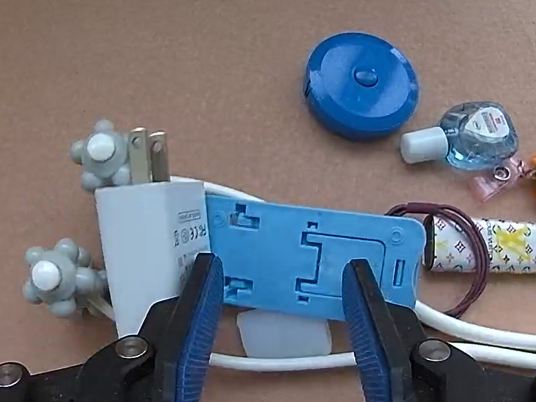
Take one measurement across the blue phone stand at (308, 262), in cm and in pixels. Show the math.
True size ≈ 3.6 cm
Edge pixels: (302, 316), (316, 208)
Size in the image = √((316 − 302)² + (316 − 208)²) = 109 px
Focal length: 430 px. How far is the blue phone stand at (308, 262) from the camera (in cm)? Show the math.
Depth = focal length × true size / size in the image = 430 × 3.6 / 109 = 14.2 cm
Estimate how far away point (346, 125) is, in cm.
16.5
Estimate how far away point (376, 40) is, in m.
0.18
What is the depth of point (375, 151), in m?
0.17
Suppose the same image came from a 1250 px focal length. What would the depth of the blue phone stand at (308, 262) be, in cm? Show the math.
Depth = focal length × true size / size in the image = 1250 × 3.6 / 109 = 41.3 cm
